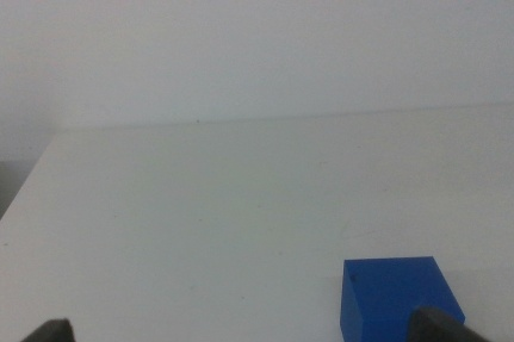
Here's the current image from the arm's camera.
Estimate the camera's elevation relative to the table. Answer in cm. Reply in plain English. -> The lens's height over the table is 24.1 centimeters.
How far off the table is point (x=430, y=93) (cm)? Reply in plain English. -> Measured up from the table, point (x=430, y=93) is at 2.0 centimeters.
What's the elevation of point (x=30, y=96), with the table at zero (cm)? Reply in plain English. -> Point (x=30, y=96) is 4.9 centimeters above the table.
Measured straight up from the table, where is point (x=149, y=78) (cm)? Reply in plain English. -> Measured up from the table, point (x=149, y=78) is at 6.0 centimeters.
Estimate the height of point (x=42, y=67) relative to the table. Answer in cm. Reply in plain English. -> Relative to the table, the height of point (x=42, y=67) is 8.2 centimeters.
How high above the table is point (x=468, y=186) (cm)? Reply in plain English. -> Relative to the table, the height of point (x=468, y=186) is 0.0 centimeters.
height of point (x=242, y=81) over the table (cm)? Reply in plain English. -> Measured up from the table, point (x=242, y=81) is at 5.0 centimeters.
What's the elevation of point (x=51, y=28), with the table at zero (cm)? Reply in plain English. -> Point (x=51, y=28) is 12.2 centimeters above the table.
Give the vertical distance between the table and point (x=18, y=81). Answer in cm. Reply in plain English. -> Point (x=18, y=81) is 6.7 centimeters above the table.
